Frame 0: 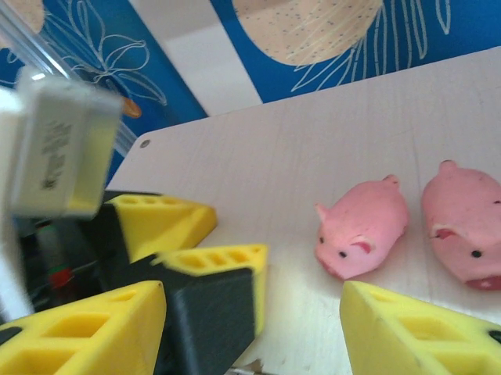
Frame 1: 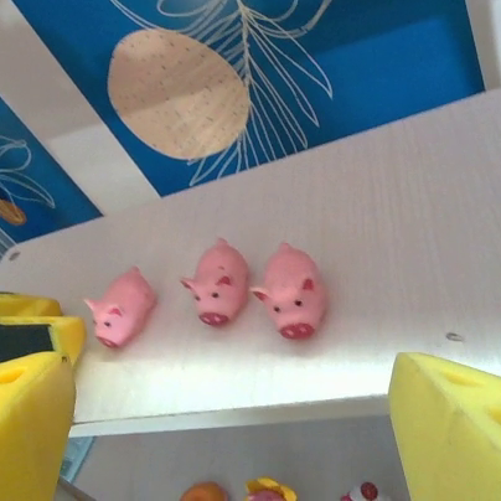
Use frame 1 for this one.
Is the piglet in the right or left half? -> left
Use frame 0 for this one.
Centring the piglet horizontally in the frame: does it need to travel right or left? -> left
